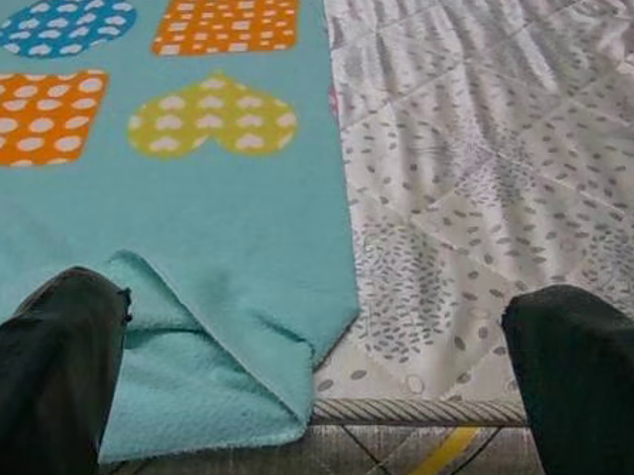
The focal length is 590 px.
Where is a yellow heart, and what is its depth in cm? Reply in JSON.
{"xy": [247, 120], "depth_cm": 45.3}
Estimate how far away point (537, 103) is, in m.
0.47
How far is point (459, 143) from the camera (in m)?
0.43
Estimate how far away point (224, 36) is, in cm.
55.2
